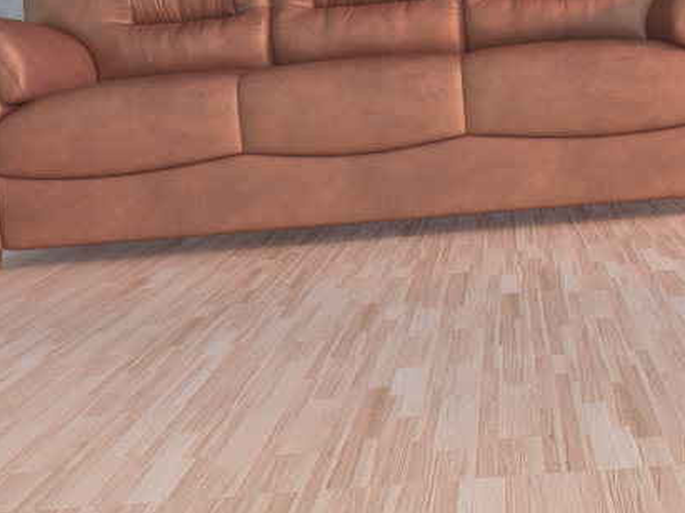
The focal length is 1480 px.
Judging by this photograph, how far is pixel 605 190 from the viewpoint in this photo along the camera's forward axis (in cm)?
364

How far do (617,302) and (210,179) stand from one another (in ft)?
4.75

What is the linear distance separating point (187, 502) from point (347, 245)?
2082 mm

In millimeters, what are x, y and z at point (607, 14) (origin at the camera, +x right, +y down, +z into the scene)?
(751, -687, 4158)

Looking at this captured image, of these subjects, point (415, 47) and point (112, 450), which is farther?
point (415, 47)

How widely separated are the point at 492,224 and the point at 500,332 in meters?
1.46

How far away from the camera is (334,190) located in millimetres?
3715

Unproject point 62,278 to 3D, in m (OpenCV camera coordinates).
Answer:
(-0.66, 0.05, 3.58)

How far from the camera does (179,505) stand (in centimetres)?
164

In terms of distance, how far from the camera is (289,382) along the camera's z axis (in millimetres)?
2202

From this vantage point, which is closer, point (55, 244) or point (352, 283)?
point (352, 283)

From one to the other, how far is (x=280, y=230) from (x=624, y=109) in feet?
3.51

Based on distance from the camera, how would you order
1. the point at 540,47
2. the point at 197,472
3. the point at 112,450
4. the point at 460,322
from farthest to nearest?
the point at 540,47 > the point at 460,322 > the point at 112,450 > the point at 197,472

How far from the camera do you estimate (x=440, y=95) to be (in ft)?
12.0

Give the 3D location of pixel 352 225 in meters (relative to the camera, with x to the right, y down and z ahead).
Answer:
(0.03, -0.09, 4.11)

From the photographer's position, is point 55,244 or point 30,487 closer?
point 30,487

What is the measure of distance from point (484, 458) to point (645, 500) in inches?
10.1

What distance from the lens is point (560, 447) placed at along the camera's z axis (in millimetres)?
1706

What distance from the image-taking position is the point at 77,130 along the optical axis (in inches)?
147

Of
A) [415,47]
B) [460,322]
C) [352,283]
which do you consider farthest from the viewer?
[415,47]

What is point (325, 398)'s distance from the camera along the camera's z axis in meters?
2.07

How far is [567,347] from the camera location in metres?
2.25

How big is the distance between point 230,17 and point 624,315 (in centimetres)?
222
